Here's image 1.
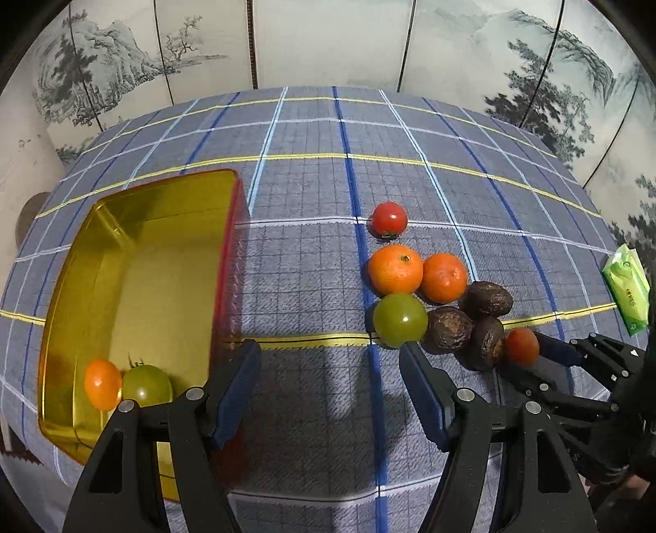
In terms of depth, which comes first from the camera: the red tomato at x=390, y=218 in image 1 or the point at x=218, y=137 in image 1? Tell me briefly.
Should be the red tomato at x=390, y=218 in image 1.
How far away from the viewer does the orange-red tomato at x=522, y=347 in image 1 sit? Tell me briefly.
141 mm.
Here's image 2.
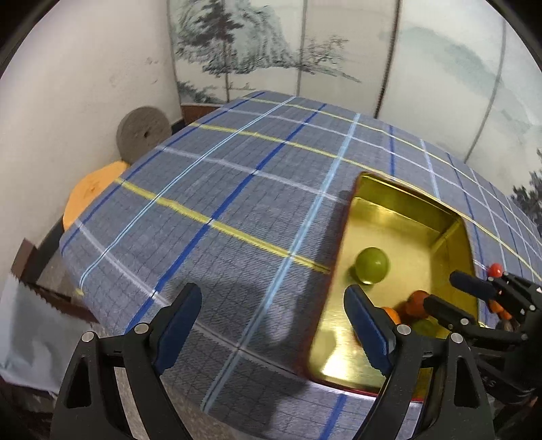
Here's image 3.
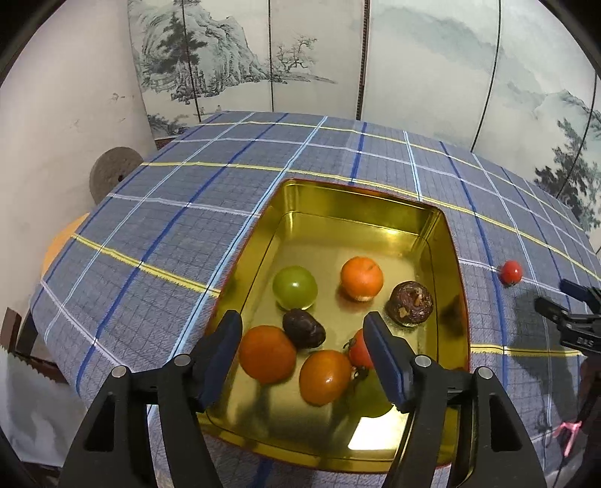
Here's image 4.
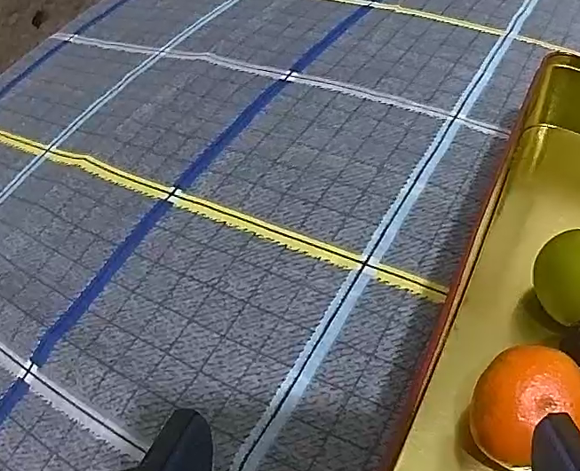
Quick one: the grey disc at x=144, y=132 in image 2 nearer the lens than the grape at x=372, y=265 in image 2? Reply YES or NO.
NO
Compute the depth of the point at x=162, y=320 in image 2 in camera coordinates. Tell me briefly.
Around 73 mm.
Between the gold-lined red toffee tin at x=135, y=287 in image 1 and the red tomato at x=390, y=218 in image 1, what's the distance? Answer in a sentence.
It comes to 231 mm.
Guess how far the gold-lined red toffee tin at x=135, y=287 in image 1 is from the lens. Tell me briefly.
177 mm from the camera.
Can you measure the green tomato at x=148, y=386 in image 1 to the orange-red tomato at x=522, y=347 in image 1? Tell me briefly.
approx 257 mm
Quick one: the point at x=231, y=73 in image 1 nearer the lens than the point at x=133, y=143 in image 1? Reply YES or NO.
NO
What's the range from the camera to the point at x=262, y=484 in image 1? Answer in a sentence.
Its depth is about 115 mm.
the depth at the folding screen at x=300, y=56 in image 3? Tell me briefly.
714 mm or so.
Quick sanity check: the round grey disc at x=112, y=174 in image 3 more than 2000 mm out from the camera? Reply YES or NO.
NO
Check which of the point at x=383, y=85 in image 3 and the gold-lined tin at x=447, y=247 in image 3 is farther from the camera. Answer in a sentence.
The point at x=383, y=85 in image 3 is more distant.
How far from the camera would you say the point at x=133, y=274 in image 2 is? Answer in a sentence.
It's roughly 193 mm from the lens.
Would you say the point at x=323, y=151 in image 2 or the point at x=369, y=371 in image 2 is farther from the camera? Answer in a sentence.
The farther one is the point at x=323, y=151 in image 2.
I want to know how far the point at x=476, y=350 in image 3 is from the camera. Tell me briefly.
Around 159 mm.
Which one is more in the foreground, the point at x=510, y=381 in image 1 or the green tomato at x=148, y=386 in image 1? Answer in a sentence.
It's the green tomato at x=148, y=386 in image 1.
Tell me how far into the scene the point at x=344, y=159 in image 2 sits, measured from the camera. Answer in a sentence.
The camera is 337 mm from the point at x=344, y=159 in image 2.
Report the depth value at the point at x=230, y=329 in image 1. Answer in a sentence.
That's 142 mm.
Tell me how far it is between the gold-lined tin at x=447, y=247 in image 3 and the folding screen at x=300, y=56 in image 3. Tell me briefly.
roughly 999 mm
